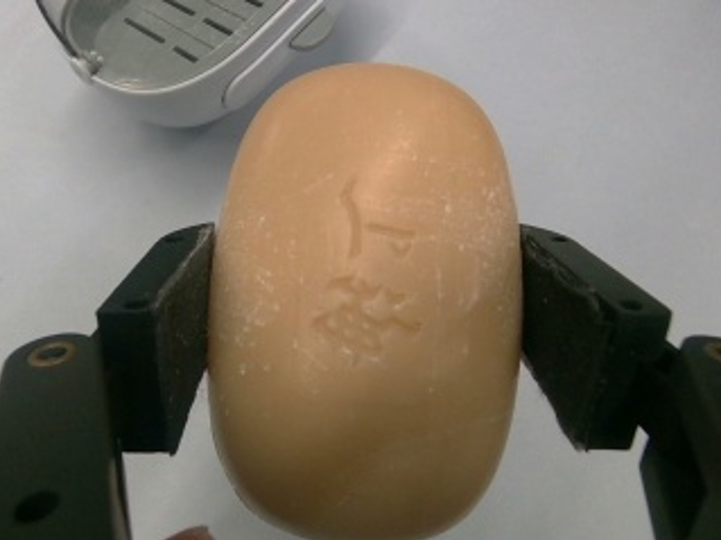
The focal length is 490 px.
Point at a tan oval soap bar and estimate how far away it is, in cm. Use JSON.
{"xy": [365, 285], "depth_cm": 7.4}
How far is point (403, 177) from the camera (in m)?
0.08
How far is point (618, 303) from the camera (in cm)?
7.1
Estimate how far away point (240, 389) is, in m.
0.08
